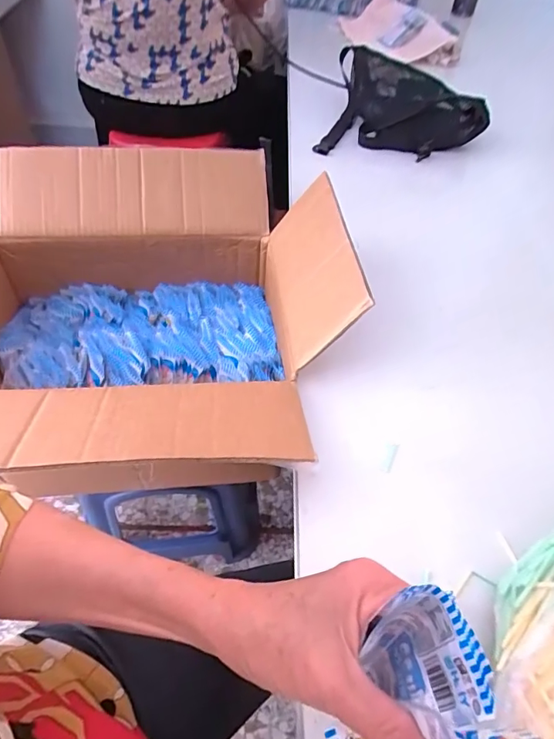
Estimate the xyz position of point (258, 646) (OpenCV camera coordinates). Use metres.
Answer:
(-0.009, 0.133, 0.221)

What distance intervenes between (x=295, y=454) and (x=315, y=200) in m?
0.34

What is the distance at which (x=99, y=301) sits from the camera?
706 mm

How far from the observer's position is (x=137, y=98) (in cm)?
108.0

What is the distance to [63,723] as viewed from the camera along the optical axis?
0.33 metres

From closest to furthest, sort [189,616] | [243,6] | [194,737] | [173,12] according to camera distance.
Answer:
[189,616] → [194,737] → [173,12] → [243,6]

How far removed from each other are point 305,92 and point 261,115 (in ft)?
0.93

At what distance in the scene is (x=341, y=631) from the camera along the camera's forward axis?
217 mm

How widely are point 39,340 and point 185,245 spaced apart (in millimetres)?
244

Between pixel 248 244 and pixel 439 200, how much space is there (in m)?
0.42

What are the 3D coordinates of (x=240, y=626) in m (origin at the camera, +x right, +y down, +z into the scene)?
(-0.018, 0.127, 0.228)

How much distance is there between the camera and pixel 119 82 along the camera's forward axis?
3.456 ft

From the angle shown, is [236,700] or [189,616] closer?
[189,616]

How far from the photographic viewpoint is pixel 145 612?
258 millimetres

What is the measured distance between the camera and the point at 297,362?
0.51 metres

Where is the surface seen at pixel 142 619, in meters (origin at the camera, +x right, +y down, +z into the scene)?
(-0.076, 0.142, 0.261)

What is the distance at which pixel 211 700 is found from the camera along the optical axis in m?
0.50

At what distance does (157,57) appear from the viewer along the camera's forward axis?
100.6 cm

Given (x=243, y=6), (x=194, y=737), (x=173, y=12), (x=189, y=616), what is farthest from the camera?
(x=243, y=6)

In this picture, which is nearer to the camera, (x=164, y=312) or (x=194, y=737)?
(x=194, y=737)

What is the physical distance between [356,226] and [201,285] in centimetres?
27.8

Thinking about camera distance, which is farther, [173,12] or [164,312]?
[173,12]

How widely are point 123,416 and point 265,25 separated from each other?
48.03 inches
